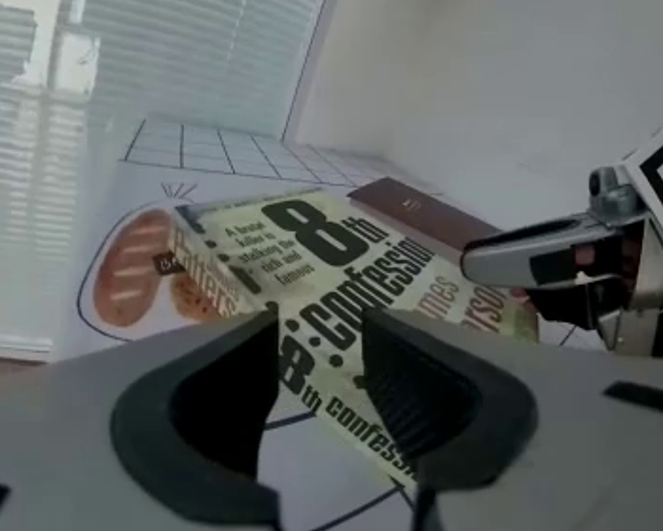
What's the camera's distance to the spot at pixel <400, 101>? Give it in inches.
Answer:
Estimated at 25.1 in.
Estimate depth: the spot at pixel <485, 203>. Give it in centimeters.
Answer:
The spot at pixel <485, 203> sits about 52.3 cm away.
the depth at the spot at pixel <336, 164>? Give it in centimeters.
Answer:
About 53.8 cm.
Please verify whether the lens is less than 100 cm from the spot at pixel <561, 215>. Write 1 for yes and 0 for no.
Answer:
1
